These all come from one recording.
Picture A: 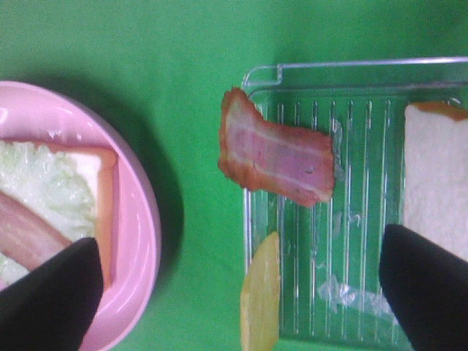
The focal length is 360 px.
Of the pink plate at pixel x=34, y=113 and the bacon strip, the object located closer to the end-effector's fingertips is the bacon strip.
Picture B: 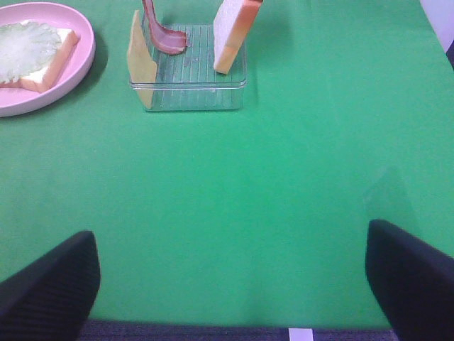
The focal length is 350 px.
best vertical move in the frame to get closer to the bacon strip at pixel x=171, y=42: up
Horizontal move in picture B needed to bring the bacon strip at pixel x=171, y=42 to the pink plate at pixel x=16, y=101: left.
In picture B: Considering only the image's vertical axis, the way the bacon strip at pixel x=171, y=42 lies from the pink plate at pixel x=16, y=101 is up.
